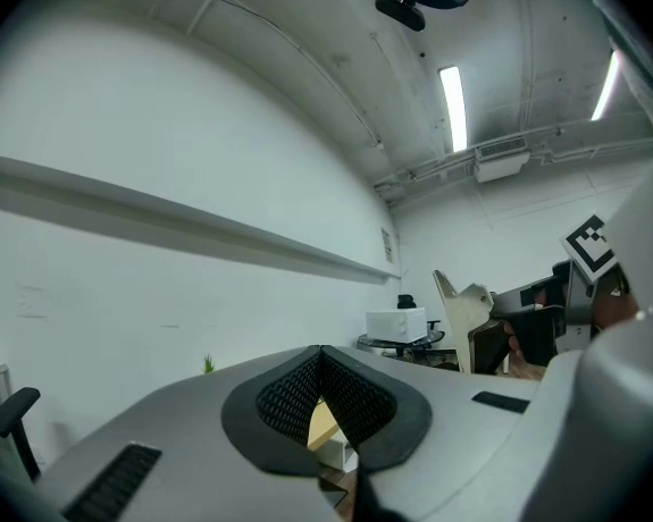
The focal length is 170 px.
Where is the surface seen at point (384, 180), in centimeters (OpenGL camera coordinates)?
(107.9, 148.2, -293.0)

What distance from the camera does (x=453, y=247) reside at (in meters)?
2.793

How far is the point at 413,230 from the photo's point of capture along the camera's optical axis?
11.080ft

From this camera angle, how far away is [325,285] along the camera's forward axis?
59.67 inches

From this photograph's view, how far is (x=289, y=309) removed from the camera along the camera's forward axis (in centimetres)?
113.2

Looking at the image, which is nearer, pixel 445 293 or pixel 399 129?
pixel 445 293

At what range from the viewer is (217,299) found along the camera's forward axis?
768mm

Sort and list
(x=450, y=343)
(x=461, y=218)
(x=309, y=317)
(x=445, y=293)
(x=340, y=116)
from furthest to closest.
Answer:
(x=461, y=218) → (x=450, y=343) → (x=340, y=116) → (x=309, y=317) → (x=445, y=293)

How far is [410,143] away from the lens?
7.630ft

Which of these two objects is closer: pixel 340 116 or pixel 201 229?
pixel 201 229

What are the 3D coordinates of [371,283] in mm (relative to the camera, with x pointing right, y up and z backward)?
(647, -316, -2393)

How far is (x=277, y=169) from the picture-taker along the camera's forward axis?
3.609ft

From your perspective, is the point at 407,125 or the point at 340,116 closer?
the point at 340,116

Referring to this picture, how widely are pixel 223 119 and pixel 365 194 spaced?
7.137ft

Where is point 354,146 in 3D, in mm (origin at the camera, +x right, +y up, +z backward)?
(429, 1683, -2240)

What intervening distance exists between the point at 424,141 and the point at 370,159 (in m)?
0.971

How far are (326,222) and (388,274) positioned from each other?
1.674 m

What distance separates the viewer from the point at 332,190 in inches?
66.50

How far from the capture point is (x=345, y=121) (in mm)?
1846

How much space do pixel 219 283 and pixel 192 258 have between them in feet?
0.614

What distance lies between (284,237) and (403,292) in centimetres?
295.5

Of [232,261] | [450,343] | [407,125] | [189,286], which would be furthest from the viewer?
[450,343]

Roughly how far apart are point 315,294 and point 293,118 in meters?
1.757
